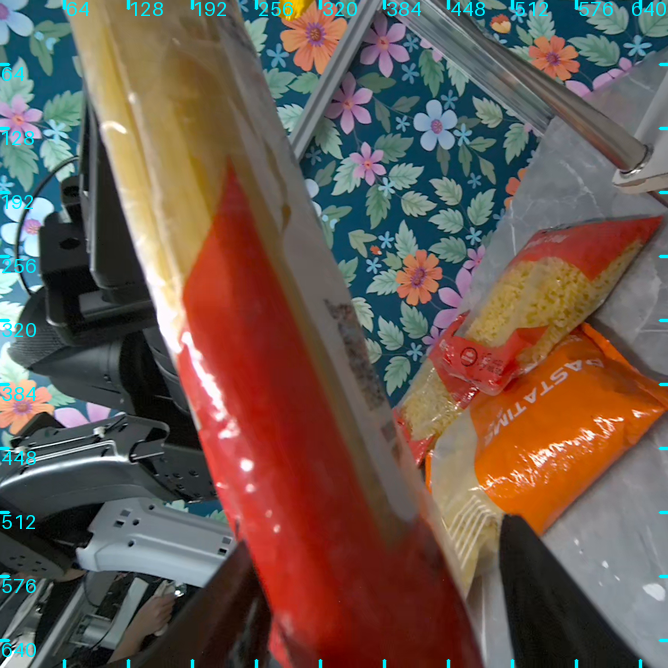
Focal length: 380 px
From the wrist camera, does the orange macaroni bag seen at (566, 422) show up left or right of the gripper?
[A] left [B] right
B
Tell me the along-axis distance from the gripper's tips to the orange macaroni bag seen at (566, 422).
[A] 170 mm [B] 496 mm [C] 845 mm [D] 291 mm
A
